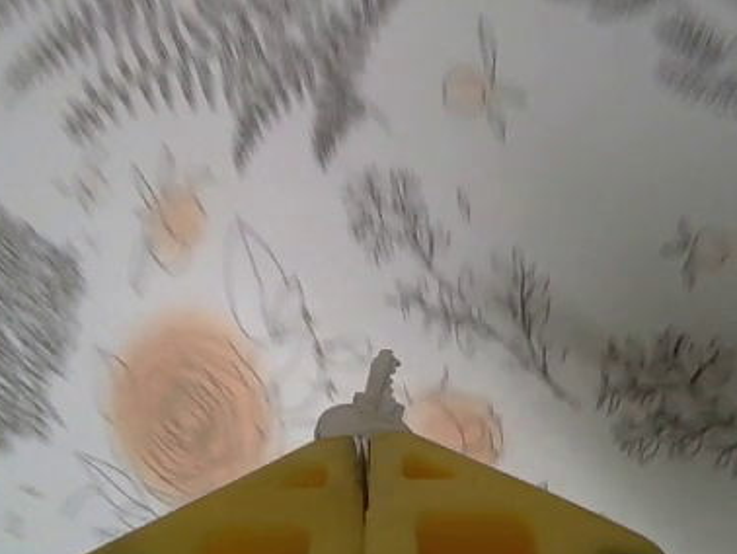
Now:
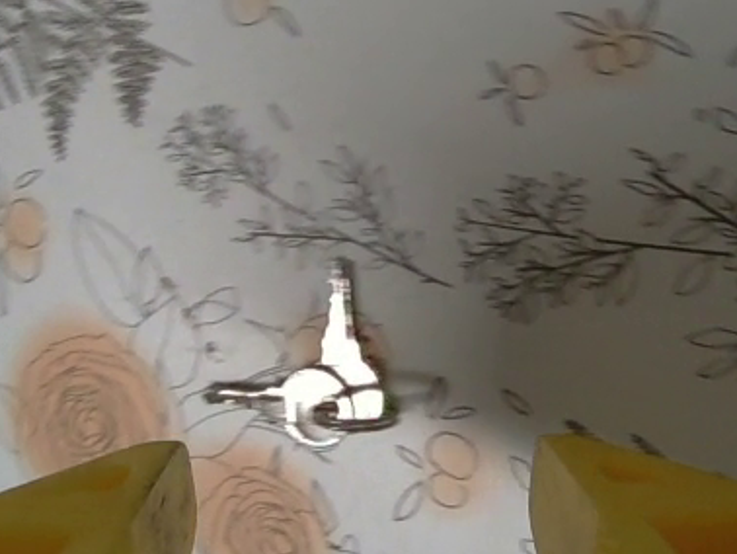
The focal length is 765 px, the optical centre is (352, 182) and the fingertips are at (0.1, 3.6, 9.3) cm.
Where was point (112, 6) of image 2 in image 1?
[331, 47]
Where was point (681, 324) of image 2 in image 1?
out of view
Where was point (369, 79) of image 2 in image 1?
[560, 197]
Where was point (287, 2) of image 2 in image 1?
[501, 103]
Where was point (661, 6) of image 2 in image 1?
out of view
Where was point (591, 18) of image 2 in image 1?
out of view
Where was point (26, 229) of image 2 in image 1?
[182, 221]
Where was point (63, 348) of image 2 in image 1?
[184, 341]
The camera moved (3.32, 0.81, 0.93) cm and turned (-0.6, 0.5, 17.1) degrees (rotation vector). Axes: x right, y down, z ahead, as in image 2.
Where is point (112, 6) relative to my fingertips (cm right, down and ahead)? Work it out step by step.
Same point in image 1: (331, 47)
Lens distortion: small
Corrected for the turn = (331, 47) rotated by (0.6, -0.5, -17.1) degrees = (284, 52)
Shift in x = 284 - 112 = 172 px
Pixels from centre = 284 - 352 = -68 px
Depth = (focal length * move right - pixels from centre * move ahead) / shift = (765 * 3.32 - (-68) * 0.93) / 172 = (2539.8 - (-63.24)) / 172 = 2603.04 / 172 = 15.1 cm
Right of the camera = (x - centre x) * depth / focal length = (112 - 352) * 15.1 / 765 = -4.7 cm
Down from the camera = (y - centre y) * depth / focal length = (6 - 182) * 15.1 / 765 = -3.5 cm
From the fingertips = (right, down, depth) - fingertips = (-4.7, -3.5, 15.1) - (0.1, 3.6, 9.3) = (-4.8, -7.1, 5.8) cm
Would closing now pinch that exact spot? no
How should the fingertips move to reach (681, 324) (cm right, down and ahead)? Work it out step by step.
Same point in image 1: out of view, so can't triangulate
Estimated depth ~ 11.7 cm
Right of the camera = (x - centre x) * depth / focal length = (681 - 352) * 11.7 / 765 = 5.0 cm
Down from the camera = (y - centre y) * depth / focal length = (324 - 182) * 11.7 / 765 = 2.2 cm
From the fingertips = (right, down, depth) - fingertips = (5.0, 2.2, 11.7) - (0.1, 3.6, 9.3) = (4.9, -1.4, 2.4) cm
Would closing now pinch that exact spot? no
